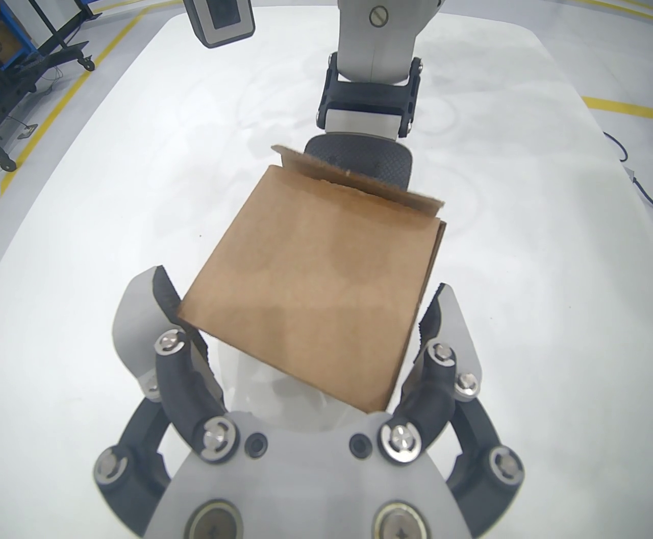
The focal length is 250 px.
Please report the distance between the lens and pixel [203, 390]. No need to be exact. Answer in a sentence. Seen from the camera, pixel [203, 390] lies at a depth of 0.07 metres.
Please report the distance between the lens and pixel [388, 133]. No need to be exact. Answer in a sentence. Seen from the camera, pixel [388, 133] lies at a depth of 0.13 metres.
Please report the distance between the lens and pixel [156, 91]. No need to be exact. Answer in a sentence. Seen from the camera, pixel [156, 91] lies at a depth of 0.28 metres.
